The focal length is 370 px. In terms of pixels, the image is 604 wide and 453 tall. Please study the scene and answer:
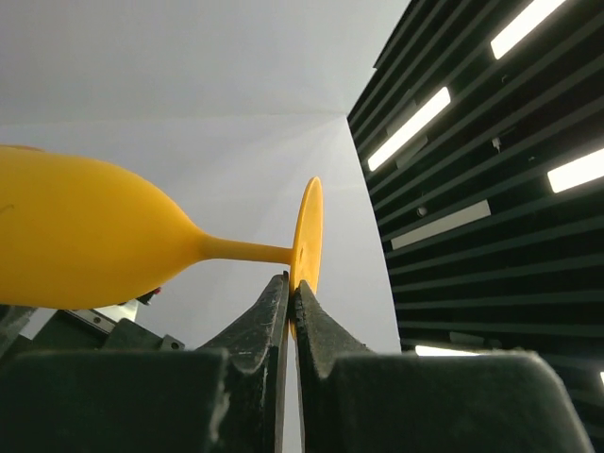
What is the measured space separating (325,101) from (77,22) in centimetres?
61.5

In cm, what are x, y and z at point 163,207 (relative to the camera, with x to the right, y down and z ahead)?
(-5.6, -0.9, 15.6)

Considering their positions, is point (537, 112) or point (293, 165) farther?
point (537, 112)

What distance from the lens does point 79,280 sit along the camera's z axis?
13.8 cm

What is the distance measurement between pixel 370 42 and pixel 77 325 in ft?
2.71

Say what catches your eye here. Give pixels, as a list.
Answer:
- wine glass [85,241]

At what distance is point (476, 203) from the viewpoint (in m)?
2.29

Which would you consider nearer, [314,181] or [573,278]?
[314,181]

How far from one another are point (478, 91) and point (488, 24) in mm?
328

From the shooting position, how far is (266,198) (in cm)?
95.6

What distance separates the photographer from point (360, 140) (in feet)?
11.45

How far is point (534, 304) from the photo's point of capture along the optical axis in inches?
81.20

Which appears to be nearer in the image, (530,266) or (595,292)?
(595,292)

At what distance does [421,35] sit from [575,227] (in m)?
1.50

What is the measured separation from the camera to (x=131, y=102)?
907mm

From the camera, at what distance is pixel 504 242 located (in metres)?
2.15

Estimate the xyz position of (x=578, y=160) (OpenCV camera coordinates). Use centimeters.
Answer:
(126.1, -30.3, 162.2)

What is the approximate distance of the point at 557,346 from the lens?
2.00 m
